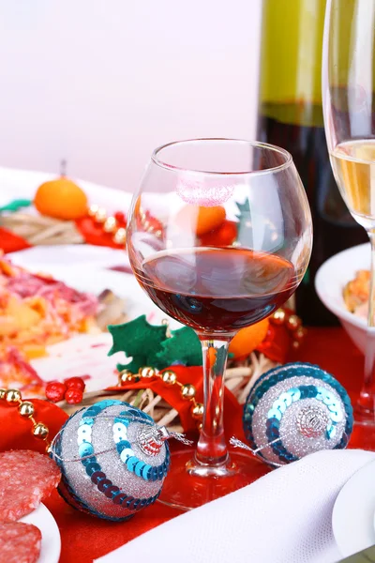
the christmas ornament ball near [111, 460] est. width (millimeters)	57
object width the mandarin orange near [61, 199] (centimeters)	4
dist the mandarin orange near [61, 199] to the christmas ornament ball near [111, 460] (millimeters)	455
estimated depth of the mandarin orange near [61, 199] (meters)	1.10
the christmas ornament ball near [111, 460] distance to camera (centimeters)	68
